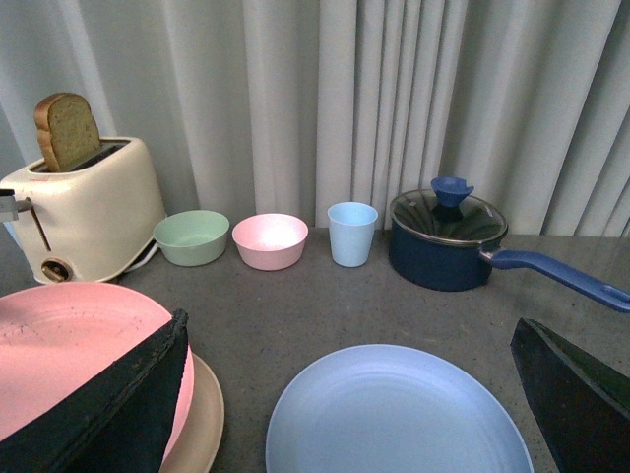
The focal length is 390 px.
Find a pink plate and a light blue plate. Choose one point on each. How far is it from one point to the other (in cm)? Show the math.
Pink plate: at (66, 330), depth ≈ 40.5 cm
Light blue plate: at (372, 408), depth ≈ 38.4 cm
Offset across the image ≈ 32.4 cm
Depth offset = 40.5 - 38.4 = 2.1 cm
Distance = √(offset across the image² + depth offset²) = √(32.4² + 2.1²) = 32.5 cm
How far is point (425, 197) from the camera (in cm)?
60.9
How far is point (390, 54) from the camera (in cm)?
54.3
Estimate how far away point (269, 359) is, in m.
0.444
